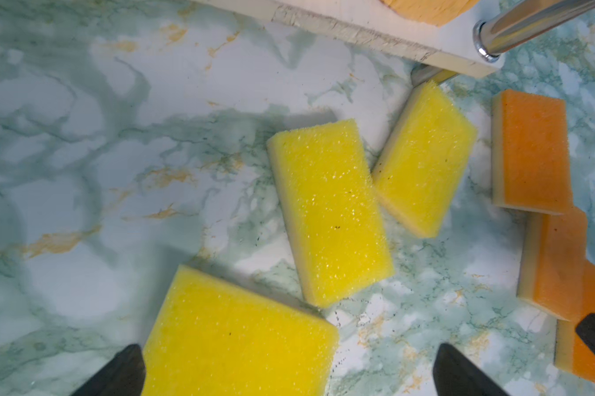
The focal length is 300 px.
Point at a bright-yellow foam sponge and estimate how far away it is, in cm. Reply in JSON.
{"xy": [238, 352], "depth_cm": 17.6}
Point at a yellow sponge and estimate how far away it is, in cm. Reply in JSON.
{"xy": [421, 166], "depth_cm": 24.9}
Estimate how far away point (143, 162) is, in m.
0.187
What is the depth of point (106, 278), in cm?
17.3
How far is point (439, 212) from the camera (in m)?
0.251
